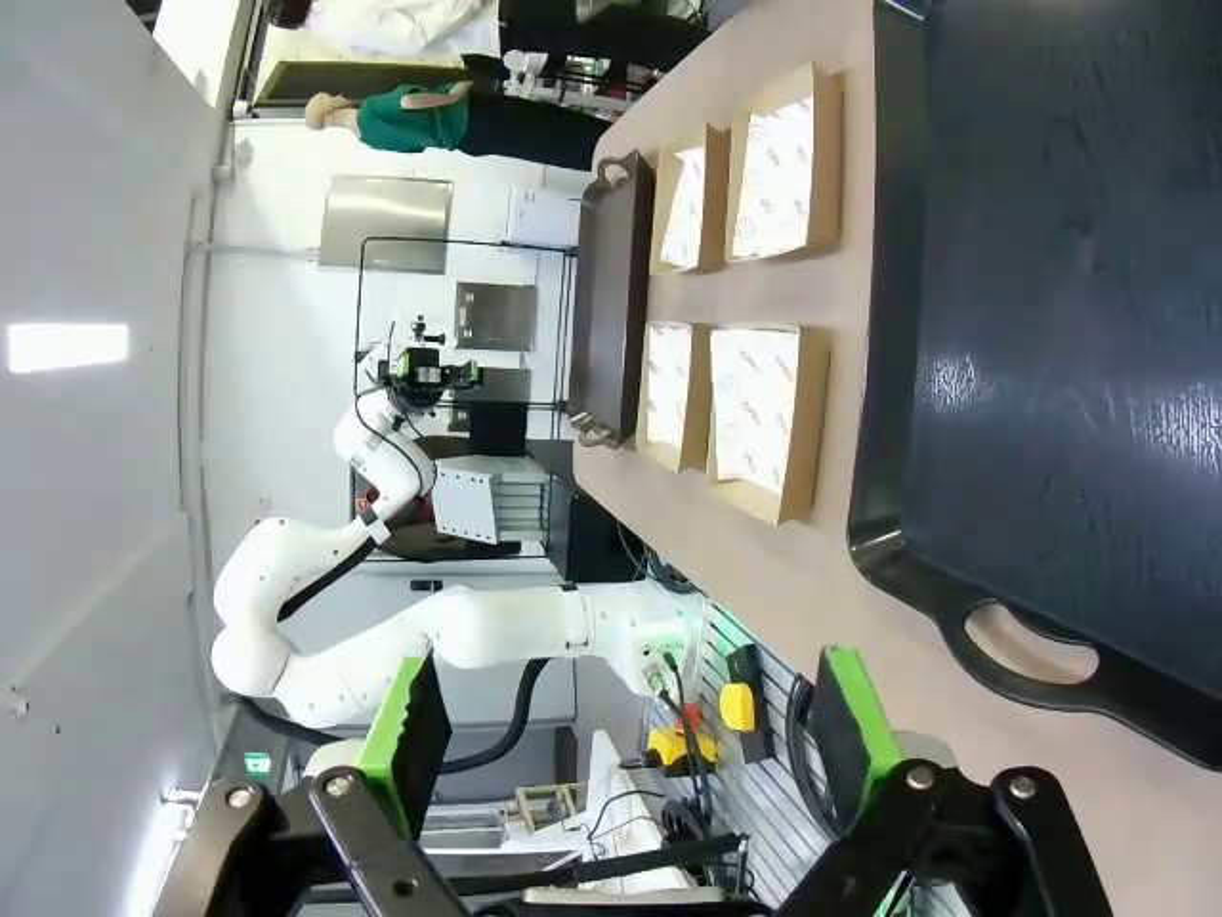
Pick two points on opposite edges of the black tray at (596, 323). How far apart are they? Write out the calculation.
Real size ≈ 40.9 cm
Opposite edges: (600, 443), (620, 159)
Apparent size = √((620 - 600)² + (443 - 159)²) = 285 px
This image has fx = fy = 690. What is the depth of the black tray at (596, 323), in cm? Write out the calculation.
Depth = focal length · real size / apparent size = 690 · 40.9 / 285 = 99.0 cm
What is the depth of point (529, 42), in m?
2.040
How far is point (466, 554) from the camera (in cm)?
421.3
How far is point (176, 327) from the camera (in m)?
3.410
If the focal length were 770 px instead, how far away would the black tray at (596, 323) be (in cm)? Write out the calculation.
Depth = focal length · real size / apparent size = 770 · 40.9 / 285 = 110.5 cm
